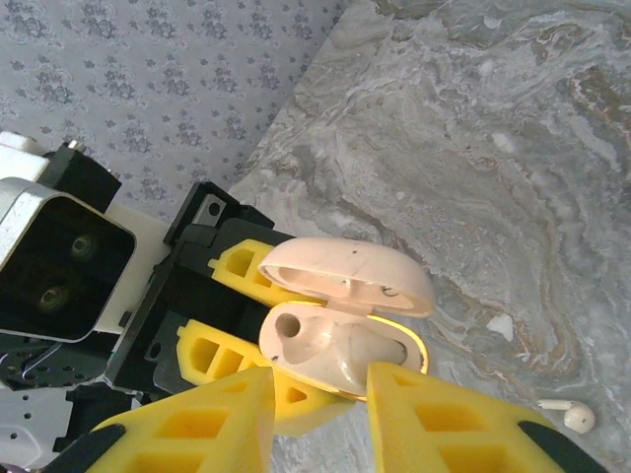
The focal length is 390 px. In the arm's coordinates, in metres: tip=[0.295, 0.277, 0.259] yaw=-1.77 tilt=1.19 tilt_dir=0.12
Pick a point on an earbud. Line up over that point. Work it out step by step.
Earbud: pixel (579, 418)
Where the gripper would land: (345, 391)
Offset right in the image ≈ 0.023 m
Offset up in the image ≈ 0.022 m (measured parallel to the ground, though from here the point appears below the landing spot)
Image right, in the arm's axes = (cos(yaw), sin(yaw)) = (cos(-1.77), sin(-1.77)) = (-0.198, -0.980)
Image up, in the arm's axes = (-sin(yaw), cos(yaw)) = (0.980, -0.198)
Move = offset right × image right + offset up × image up = 0.023 × (-0.198, -0.980) + 0.022 × (0.980, -0.198) = (0.017, -0.027) m
Target = tip + move = (0.295, 0.277) + (0.017, -0.027) = (0.312, 0.250) m
Length of the move = √(0.017² + (-0.027)²) = 0.032 m
Lined up before moving (within 0.02 m)? 0.032 ≥ 0.02, so no
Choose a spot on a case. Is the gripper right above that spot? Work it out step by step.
Case: pixel (325, 344)
Where the gripper would land: (345, 391)
Offset right in the image ≈ -0.005 m
Offset up in the image ≈ 0.014 m
Image right, in the arm's axes = (cos(yaw), sin(yaw)) = (cos(-1.77), sin(-1.77)) = (-0.198, -0.980)
Image up, in the arm's axes = (-sin(yaw), cos(yaw)) = (0.980, -0.198)
Move = offset right × image right + offset up × image up = -0.005 × (-0.198, -0.980) + 0.014 × (0.980, -0.198) = (0.015, 0.002) m
Target = tip + move = (0.295, 0.277) + (0.015, 0.002) = (0.310, 0.279) m
Length of the move = √(0.015² + 0.002²) = 0.015 m
Lined up (within 0.02 m)? 0.015 < 0.02, so yes
